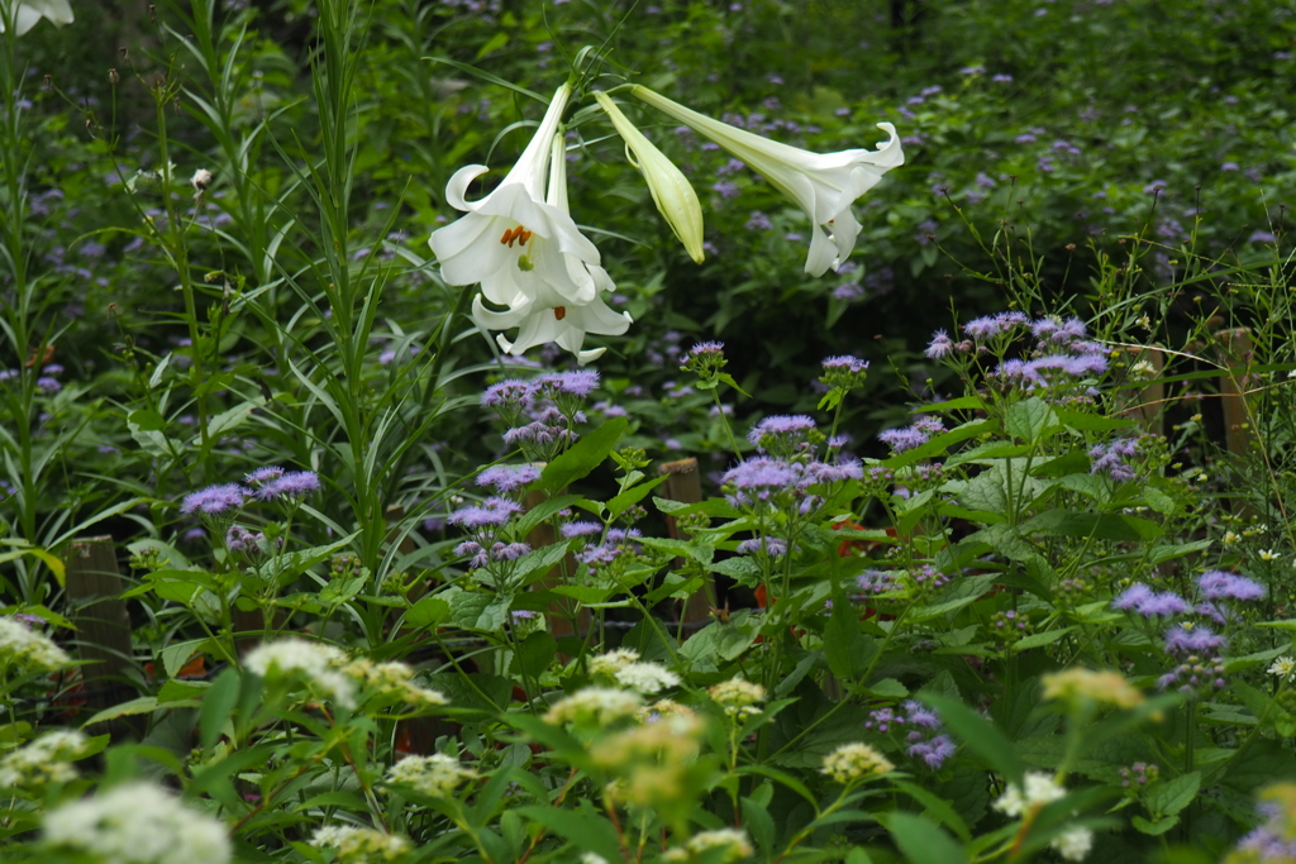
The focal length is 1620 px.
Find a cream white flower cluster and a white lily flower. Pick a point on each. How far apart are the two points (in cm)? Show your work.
Cream white flower cluster: pixel (570, 263), depth: about 135.4 cm
White lily flower: pixel (801, 175), depth: about 139.9 cm
Difference across the image: about 21.4 cm
Depth difference = 139.9 - 135.4 = 4.5 cm
Total distance = sqrt(difference across the image^2 + depth difference^2) = sqrt(21.4^2 + 4.5^2) = 21.9 cm
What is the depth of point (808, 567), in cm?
133.0
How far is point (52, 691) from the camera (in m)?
1.823
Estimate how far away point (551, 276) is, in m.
1.342
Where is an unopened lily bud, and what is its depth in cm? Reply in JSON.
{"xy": [662, 181], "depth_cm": 133.8}
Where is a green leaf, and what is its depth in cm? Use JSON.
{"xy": [977, 736], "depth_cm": 88.6}
